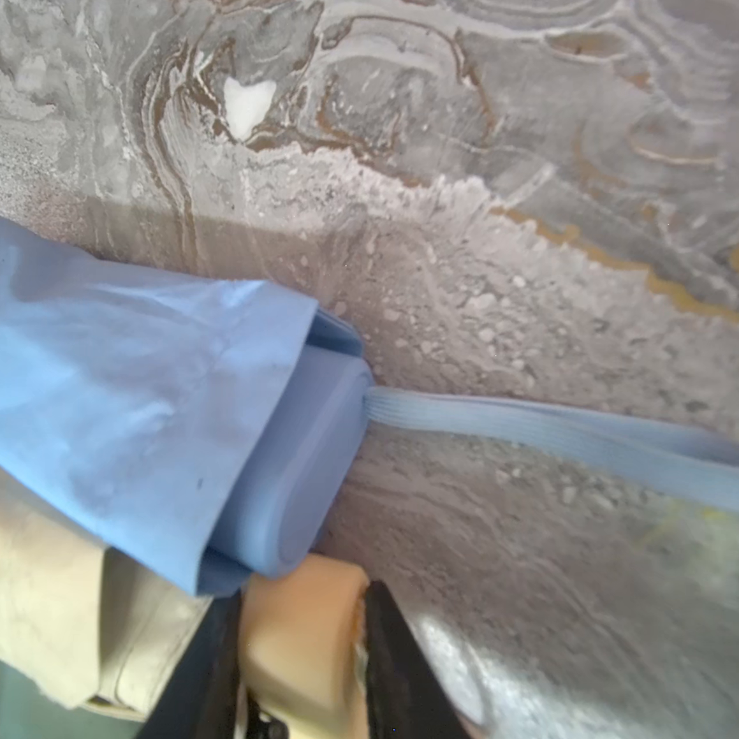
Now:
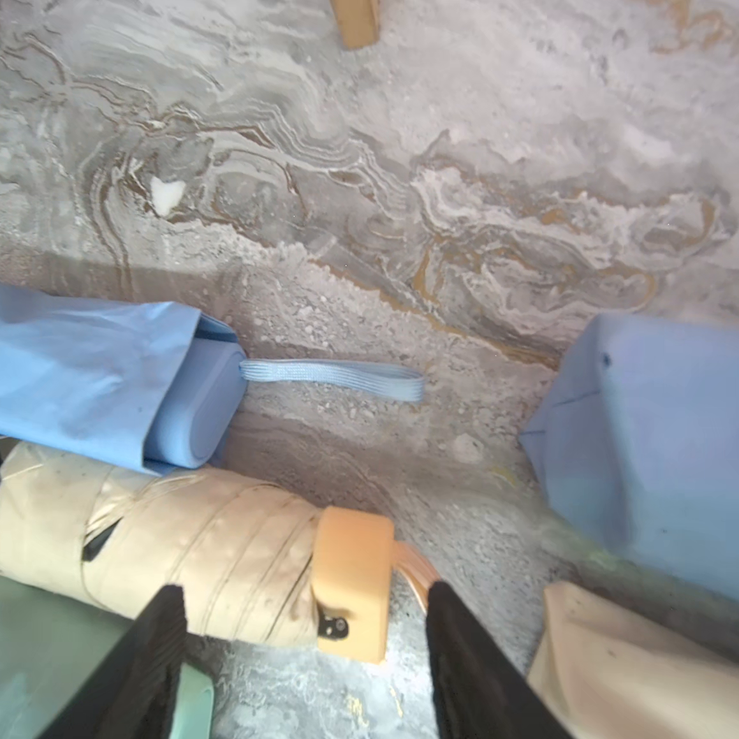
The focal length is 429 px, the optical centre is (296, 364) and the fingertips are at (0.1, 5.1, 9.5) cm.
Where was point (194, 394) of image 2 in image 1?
[293, 452]
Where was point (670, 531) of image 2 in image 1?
out of view
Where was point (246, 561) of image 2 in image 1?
out of view
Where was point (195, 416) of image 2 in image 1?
[291, 491]
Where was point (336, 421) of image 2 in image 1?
[534, 503]
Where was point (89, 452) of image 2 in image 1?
[110, 539]
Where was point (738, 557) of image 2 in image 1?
out of view
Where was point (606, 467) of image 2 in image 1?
out of view
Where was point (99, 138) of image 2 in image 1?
[153, 25]
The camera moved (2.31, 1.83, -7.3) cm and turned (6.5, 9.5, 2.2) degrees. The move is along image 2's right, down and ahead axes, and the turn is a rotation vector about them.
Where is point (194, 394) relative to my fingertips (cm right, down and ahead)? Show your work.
In image 1: (293, 452)
Lens distortion: small
Corrected for the turn = (293, 452) rotated by (-6.5, -9.5, -2.2) degrees = (224, 507)
Parallax in y = 507 - 394 = 113 px
Pixels from centre = 507 - 364 = 143 px
Depth = (focal length × move down - pixels from centre × move ahead) / parallax = (429 × 1.83 - 143 × (-7.3)) / 113 = (785.07 - (-1043.9)) / 113 = 1828.97 / 113 = 16.2 cm
Right of the camera = (x - centre x) × depth / focal length = (194 - 296) × 16.2 / 429 = -3.9 cm
Down from the camera = (y - centre y) × depth / focal length = (394 - 364) × 16.2 / 429 = 1.1 cm
Offset = (right, down, depth) - fingertips = (-3.9, 1.1, 16.2) - (0.1, 5.1, 9.5) = (-4.0, -4.0, 6.7) cm
Is that point where the fingertips would close? no
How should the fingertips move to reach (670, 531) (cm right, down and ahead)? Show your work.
In image 1: out of view, so can't triangulate
Depth by eye ≈ 9.7 cm
Right of the camera ≈ 8.5 cm
Down from the camera ≈ 3.5 cm
Offset = (right, down, depth) - fingertips = (8.5, 3.5, 9.7) - (0.1, 5.1, 9.5) = (8.4, -1.6, 0.2) cm
Is that point where the fingertips would close? no
